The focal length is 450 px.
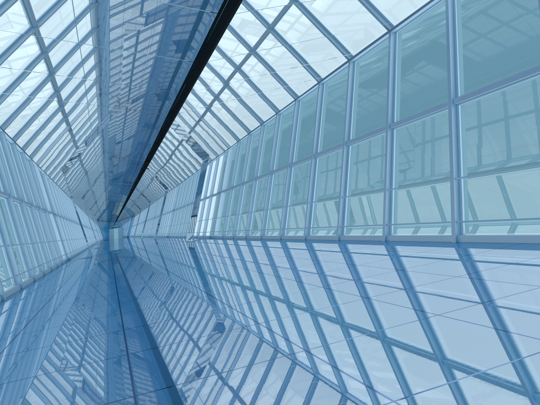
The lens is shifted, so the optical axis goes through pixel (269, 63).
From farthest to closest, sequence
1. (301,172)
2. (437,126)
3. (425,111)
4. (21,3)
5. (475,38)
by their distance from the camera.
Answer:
1. (475,38)
2. (437,126)
3. (301,172)
4. (425,111)
5. (21,3)

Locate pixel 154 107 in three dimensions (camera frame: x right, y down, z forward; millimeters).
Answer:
(-2822, 1076, 10935)

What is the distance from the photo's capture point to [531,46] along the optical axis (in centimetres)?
5324

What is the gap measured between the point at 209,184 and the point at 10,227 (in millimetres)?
9349

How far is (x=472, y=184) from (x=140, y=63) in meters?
45.0

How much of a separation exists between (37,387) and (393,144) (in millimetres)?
7806

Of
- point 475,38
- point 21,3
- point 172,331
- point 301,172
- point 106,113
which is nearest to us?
point 172,331

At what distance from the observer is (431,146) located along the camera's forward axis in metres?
44.4

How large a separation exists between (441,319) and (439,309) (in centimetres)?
26

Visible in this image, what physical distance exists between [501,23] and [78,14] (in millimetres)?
56456

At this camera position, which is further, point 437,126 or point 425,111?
point 437,126

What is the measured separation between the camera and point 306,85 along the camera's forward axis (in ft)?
45.4

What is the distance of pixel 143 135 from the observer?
549 inches

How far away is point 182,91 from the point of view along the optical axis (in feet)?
33.2

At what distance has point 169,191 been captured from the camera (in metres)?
41.6

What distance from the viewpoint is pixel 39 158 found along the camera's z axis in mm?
19428

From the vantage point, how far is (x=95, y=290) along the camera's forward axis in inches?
293

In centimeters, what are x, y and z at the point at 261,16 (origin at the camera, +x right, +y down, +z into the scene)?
(-13, -72, 678)

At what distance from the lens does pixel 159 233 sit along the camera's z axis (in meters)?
40.0

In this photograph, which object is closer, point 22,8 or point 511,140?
point 22,8

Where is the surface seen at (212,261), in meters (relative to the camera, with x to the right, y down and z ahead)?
(-1.23, 4.27, 9.62)

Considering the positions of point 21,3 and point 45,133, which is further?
point 45,133

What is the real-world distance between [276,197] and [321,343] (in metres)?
30.3
